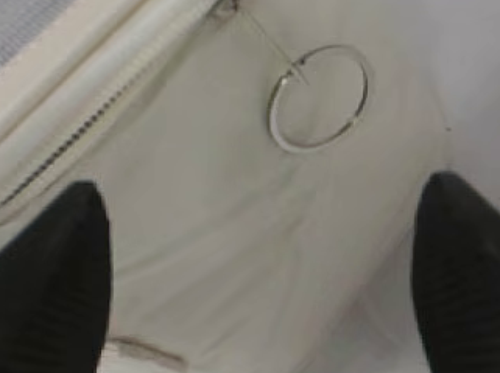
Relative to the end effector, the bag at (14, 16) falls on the left.
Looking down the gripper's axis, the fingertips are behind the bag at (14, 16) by 6.9 centimetres.
